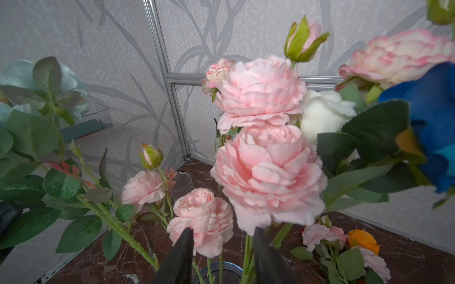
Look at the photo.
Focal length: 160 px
end effector aim correction toward the vase @ (233, 270) (millimeters)	right by 19; down by 182
the vase @ (233, 270) depth along approach from the gripper tips (millimeters)	73
